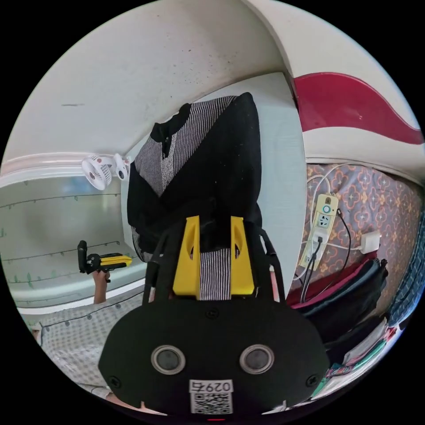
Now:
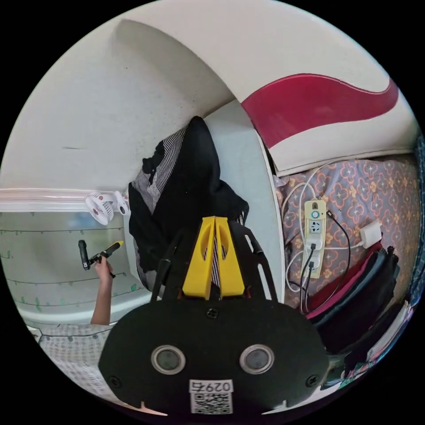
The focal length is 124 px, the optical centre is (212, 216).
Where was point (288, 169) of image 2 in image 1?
[310, 157]
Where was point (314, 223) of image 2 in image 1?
[323, 217]
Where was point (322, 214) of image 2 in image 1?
[333, 210]
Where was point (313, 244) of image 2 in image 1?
[320, 238]
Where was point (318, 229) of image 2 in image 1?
[326, 224]
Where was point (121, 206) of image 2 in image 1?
[120, 171]
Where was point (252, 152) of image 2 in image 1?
[290, 132]
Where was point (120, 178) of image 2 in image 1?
[123, 139]
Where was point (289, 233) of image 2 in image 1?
hidden
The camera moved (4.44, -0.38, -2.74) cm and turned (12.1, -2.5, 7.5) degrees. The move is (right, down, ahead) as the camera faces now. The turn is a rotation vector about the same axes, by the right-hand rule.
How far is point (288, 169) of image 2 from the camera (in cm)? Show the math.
Match in image 1: (310, 157)
Lens distortion: too large to triangulate
Estimated depth ≈ 35.1 cm
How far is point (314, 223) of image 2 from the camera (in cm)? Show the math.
Match in image 1: (323, 217)
Lens distortion: too large to triangulate
Estimated depth ≈ 28.3 cm
